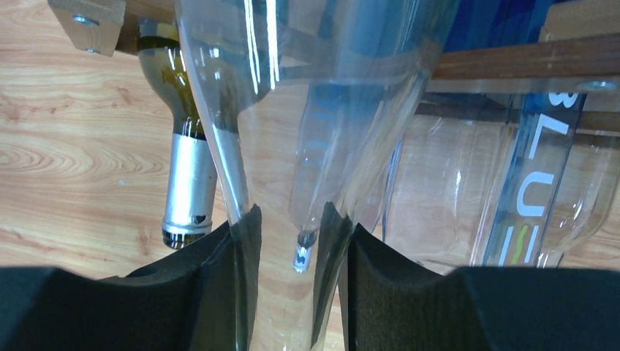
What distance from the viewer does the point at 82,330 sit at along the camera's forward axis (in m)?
0.036

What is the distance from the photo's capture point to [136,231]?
0.390 meters

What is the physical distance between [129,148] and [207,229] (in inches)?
10.00

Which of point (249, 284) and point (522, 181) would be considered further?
point (522, 181)

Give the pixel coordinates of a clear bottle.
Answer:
[307, 110]

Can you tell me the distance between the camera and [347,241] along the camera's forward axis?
103 millimetres

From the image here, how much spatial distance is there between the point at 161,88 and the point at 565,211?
25.6 centimetres

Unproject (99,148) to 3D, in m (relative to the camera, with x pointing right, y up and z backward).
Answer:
(-0.260, 0.032, -0.391)

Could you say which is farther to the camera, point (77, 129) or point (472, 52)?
point (77, 129)

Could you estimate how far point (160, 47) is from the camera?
6.15 inches

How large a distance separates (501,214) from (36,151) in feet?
1.743

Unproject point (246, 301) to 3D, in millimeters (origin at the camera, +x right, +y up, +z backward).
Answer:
(-21, -44, -108)

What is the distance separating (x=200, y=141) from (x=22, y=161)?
1.356 feet

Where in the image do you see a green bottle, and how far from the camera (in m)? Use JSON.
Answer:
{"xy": [186, 183], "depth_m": 0.180}

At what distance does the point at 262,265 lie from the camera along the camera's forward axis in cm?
11.2

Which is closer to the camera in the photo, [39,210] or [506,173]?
[506,173]

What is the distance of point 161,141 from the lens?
1.210 ft

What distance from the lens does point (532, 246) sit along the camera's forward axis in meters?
0.147

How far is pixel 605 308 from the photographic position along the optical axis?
3.1 cm

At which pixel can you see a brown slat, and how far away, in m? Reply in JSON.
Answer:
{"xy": [512, 59], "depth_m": 0.083}
